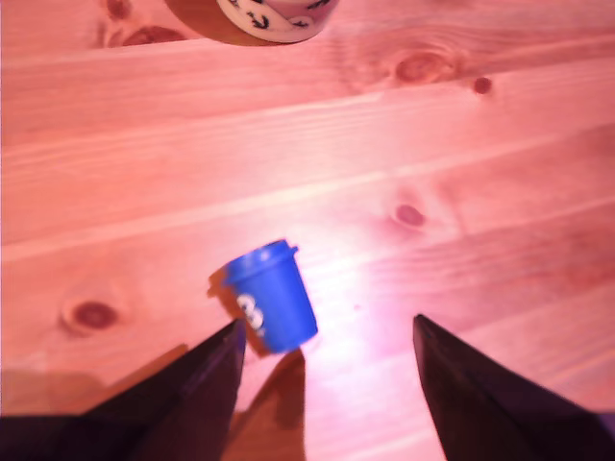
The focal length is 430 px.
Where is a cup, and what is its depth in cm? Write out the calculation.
Location: (265, 280)
Endpoints: (254, 250), (298, 347)
Apparent size = sqrt((298 - 254)^2 + (347 - 250)^2) = 107 px
True size: about 4.4 cm
Distance from the camera = focal length * true size / apparent size = 430 * 4.4 / 107 = 17.7 cm
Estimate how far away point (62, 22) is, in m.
0.22
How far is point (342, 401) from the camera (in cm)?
19.9
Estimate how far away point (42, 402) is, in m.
0.17
